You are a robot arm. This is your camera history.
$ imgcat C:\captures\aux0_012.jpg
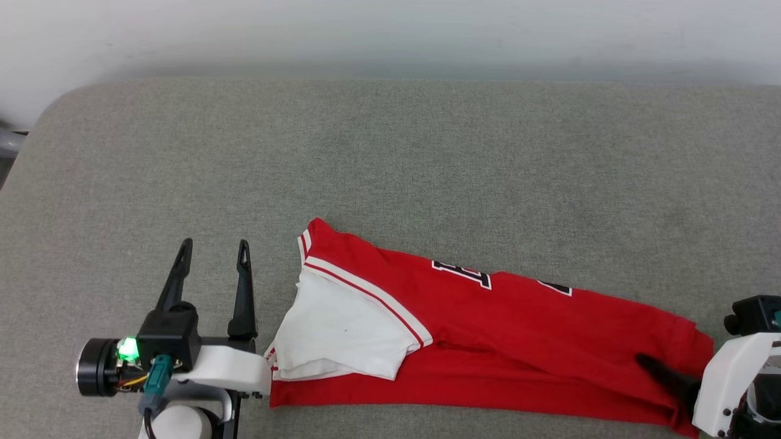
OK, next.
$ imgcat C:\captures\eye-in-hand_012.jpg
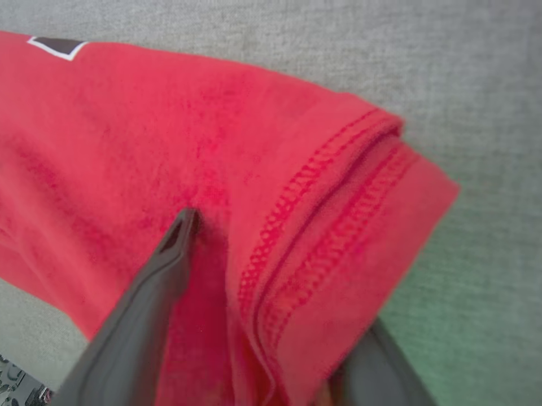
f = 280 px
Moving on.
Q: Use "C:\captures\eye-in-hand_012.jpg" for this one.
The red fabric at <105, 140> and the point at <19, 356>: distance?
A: Roughly 0.177 meters
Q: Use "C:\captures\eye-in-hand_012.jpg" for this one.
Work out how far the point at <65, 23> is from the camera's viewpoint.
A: Roughly 0.127 meters
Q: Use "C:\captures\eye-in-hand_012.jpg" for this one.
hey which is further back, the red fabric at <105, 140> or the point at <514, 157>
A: The red fabric at <105, 140>
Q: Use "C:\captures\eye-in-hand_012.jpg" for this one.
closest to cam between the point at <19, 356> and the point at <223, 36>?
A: The point at <223, 36>
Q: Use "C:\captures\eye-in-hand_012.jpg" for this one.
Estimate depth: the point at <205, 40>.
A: Roughly 0.104 meters
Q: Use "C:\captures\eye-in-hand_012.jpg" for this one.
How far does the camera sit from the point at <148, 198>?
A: Roughly 0.109 meters
